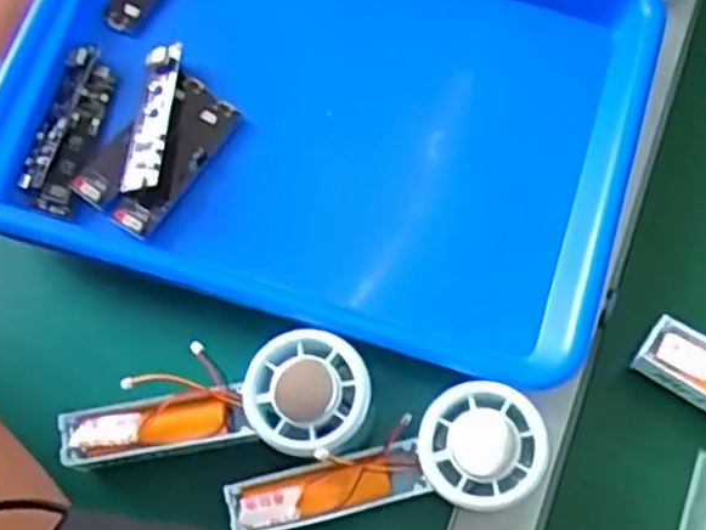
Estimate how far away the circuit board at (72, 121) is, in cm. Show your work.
Endpoints: (96, 50), (34, 207)
Physical size ≈ 9.1 cm
Size in the image = √((96 - 34)² + (207 - 50)²) = 169 px
Focal length ≈ 840 px
Depth = focal length × physical size / size in the image = 840 × 9.1 / 169 = 45.2 cm
